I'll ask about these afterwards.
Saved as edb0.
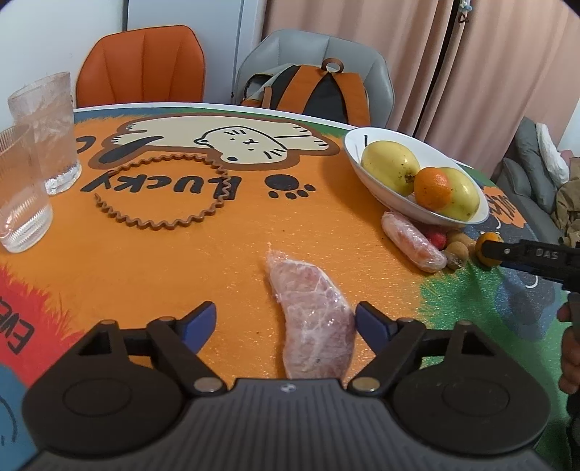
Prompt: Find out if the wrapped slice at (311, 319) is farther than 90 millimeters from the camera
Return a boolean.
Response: true

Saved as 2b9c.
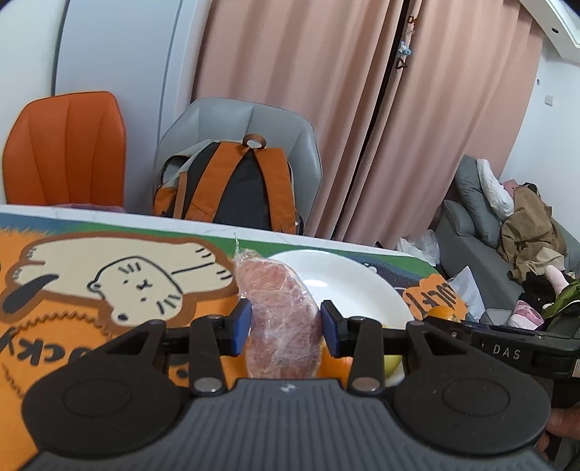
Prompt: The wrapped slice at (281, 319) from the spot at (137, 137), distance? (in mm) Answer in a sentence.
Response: The direct distance between the wrapped slice at (281, 319) and the spot at (137, 137) works out to 950 millimeters.

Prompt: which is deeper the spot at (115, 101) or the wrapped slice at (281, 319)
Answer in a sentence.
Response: Measured from the camera, the farther of the spot at (115, 101) and the wrapped slice at (281, 319) is the spot at (115, 101).

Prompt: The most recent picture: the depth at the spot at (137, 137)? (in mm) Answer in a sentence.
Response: From the lens, the spot at (137, 137) is about 807 millimeters away.

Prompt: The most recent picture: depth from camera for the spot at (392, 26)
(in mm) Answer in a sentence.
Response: From the lens, the spot at (392, 26) is about 1008 millimeters away.

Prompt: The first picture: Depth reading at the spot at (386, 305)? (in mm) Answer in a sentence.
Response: The spot at (386, 305) is at a depth of 192 millimeters.

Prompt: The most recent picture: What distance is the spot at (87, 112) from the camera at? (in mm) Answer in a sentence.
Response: The spot at (87, 112) has a depth from the camera of 633 millimeters.

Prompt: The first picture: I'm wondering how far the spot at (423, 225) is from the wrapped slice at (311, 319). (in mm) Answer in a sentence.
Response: The actual distance between the wrapped slice at (311, 319) and the spot at (423, 225) is close to 171 millimeters.

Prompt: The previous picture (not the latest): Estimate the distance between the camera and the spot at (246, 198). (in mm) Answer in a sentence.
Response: The spot at (246, 198) is at a depth of 252 millimeters.

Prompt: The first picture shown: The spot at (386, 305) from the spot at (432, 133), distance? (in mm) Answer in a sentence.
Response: The distance of the spot at (386, 305) from the spot at (432, 133) is about 1632 millimeters.

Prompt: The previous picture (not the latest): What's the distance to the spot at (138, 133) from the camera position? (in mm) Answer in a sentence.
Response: The depth at the spot at (138, 133) is 324 millimeters.

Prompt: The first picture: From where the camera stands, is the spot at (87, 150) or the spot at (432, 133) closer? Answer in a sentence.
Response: Of the spot at (87, 150) and the spot at (432, 133), the camera is closer to the spot at (87, 150).

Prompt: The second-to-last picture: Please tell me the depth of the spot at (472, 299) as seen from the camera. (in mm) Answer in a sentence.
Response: In camera coordinates, the spot at (472, 299) has a depth of 209 millimeters.

